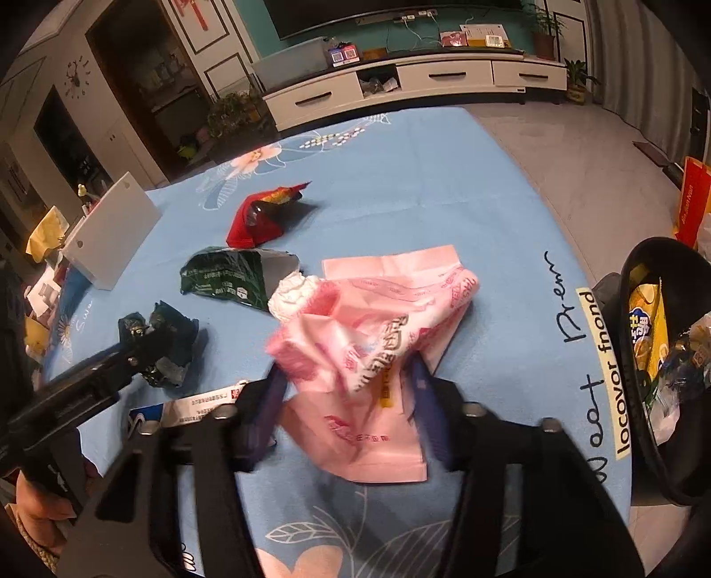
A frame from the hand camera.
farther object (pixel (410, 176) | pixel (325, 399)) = pixel (410, 176)
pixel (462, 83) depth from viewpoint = 120.3 cm
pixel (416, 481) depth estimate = 10.1 cm
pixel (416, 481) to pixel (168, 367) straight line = 16.8 cm
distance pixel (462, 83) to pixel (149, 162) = 276.5 cm
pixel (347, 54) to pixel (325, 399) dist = 179.3 cm
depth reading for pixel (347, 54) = 118.2 cm
